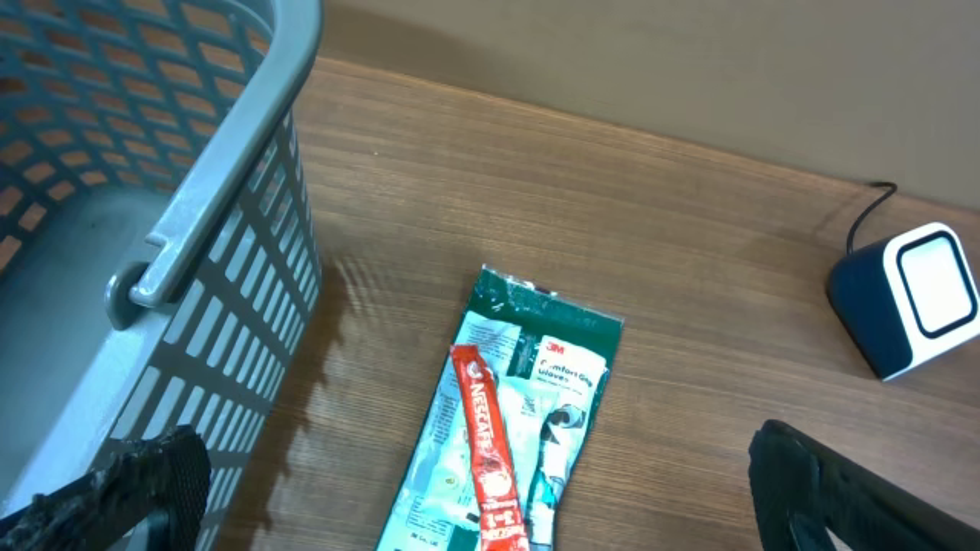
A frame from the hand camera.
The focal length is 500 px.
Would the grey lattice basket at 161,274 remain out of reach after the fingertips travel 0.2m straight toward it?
nope

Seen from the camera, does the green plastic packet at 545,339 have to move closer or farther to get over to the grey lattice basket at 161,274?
closer

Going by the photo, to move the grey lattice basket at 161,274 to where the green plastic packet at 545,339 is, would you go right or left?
right

